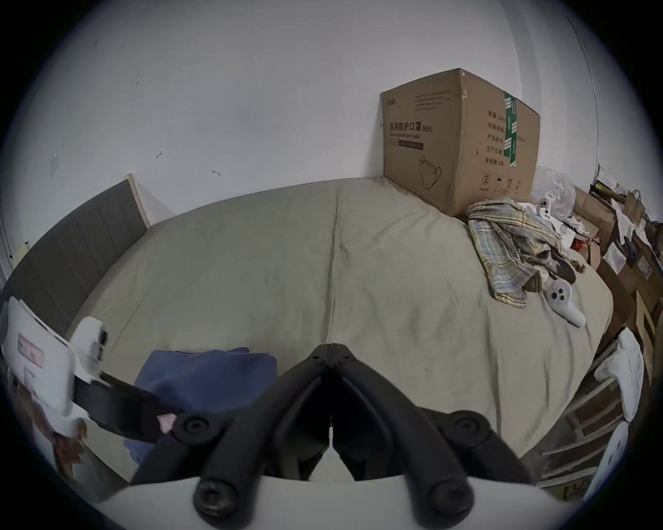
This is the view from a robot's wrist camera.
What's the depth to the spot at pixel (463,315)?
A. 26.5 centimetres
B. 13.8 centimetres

A. 26.5 centimetres

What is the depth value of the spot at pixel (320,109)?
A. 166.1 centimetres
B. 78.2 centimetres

B. 78.2 centimetres

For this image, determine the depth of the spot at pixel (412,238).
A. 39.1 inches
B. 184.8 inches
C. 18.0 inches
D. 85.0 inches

C. 18.0 inches

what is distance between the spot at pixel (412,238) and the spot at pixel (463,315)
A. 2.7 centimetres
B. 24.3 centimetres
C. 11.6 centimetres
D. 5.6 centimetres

B. 24.3 centimetres

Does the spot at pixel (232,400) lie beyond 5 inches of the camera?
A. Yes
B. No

A. Yes

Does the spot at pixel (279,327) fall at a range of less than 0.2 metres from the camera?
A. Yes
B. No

B. No

